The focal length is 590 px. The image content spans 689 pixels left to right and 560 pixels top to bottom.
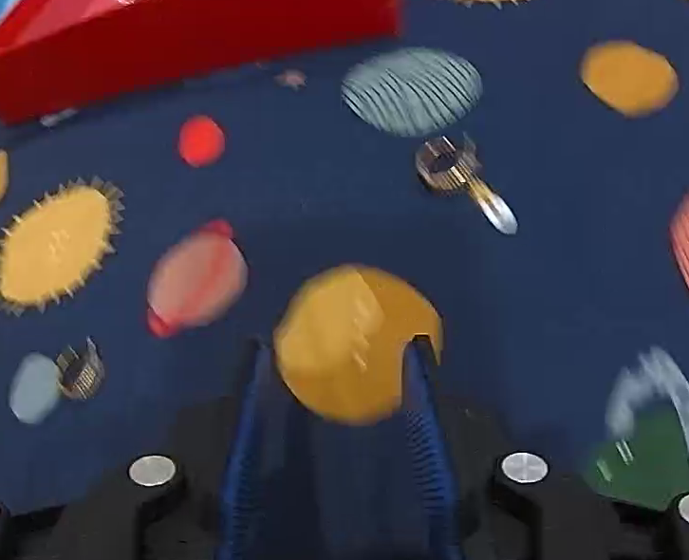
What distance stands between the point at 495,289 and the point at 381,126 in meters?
0.079

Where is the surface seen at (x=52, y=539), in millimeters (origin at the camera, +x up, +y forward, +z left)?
(-38, 71, 41)

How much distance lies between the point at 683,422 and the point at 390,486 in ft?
0.239

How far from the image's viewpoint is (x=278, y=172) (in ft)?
0.684

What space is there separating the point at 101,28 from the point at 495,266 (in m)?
0.204

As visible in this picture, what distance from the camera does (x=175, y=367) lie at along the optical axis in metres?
0.176

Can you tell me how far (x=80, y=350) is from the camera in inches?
7.52

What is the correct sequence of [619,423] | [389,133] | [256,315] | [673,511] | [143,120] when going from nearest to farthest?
[673,511], [619,423], [256,315], [389,133], [143,120]

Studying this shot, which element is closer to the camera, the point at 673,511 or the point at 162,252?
the point at 673,511

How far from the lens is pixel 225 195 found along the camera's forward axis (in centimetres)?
21.1

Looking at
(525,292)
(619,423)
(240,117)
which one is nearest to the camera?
(619,423)

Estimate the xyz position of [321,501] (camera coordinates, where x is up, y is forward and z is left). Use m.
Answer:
(-0.056, 0.141, 0.006)

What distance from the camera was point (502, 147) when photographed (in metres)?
0.184

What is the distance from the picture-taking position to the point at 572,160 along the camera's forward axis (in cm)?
17.3

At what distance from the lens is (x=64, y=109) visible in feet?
0.933

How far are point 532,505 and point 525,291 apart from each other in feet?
0.291

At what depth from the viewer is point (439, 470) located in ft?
0.277

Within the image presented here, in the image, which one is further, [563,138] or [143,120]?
[143,120]

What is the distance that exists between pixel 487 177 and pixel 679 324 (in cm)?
7.6

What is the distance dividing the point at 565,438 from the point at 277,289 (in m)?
0.095

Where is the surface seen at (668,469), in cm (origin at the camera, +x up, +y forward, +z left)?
(-4.6, 11.7, -7.5)

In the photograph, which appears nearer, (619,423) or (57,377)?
(619,423)

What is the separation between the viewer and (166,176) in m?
0.228
